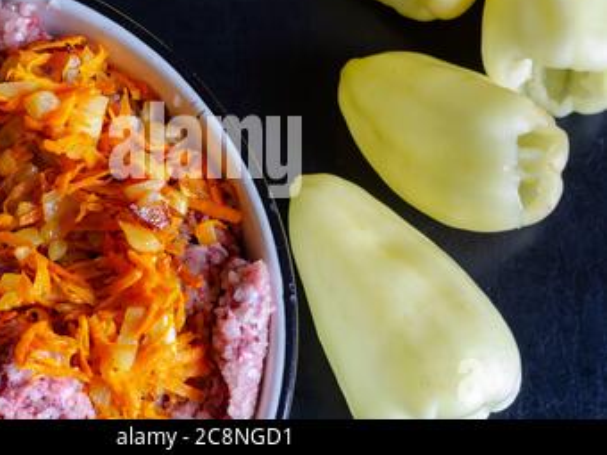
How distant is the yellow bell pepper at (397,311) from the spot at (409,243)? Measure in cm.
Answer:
approximately 3.1 centimetres
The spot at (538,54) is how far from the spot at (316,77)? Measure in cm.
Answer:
approximately 9.4 centimetres
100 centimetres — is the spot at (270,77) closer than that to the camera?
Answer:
yes
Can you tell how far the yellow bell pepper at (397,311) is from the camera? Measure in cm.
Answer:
approximately 64.2 centimetres
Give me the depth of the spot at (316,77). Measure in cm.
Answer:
approximately 71.1 centimetres
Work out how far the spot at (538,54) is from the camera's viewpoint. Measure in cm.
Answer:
approximately 66.8 centimetres
